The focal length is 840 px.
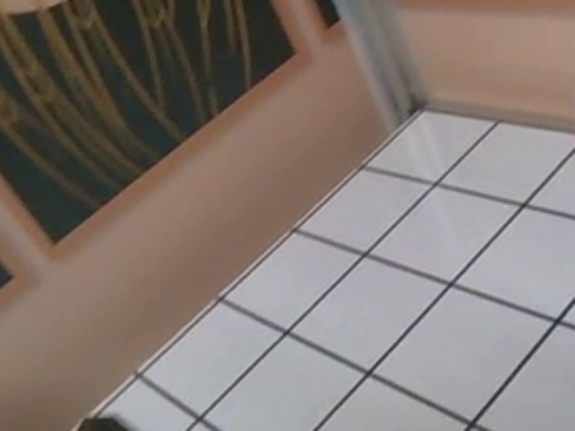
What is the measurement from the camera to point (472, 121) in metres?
0.82

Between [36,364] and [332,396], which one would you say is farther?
[36,364]

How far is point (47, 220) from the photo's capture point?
28.77 inches

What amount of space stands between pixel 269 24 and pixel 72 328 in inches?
13.58

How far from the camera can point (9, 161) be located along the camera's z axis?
702 mm

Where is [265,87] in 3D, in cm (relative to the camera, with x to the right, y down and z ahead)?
(-2.1, -12.6, 83.8)

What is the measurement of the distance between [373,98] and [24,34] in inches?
15.21

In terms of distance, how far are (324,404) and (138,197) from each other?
0.926 feet

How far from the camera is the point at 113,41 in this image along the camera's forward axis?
73.7cm

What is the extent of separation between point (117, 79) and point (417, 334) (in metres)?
0.34

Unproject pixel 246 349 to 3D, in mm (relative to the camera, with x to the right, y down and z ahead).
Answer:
(-34, 112, 695)

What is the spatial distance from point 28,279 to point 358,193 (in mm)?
312

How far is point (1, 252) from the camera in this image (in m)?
0.71

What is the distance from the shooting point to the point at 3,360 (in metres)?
0.73

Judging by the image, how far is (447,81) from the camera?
88.7cm

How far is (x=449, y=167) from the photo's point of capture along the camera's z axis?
2.551 ft

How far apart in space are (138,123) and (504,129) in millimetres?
339

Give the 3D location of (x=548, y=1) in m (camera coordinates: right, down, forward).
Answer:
(0.224, -0.183, 0.715)

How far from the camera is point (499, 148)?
2.523ft

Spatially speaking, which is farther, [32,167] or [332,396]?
[32,167]

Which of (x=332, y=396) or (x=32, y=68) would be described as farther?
(x=32, y=68)
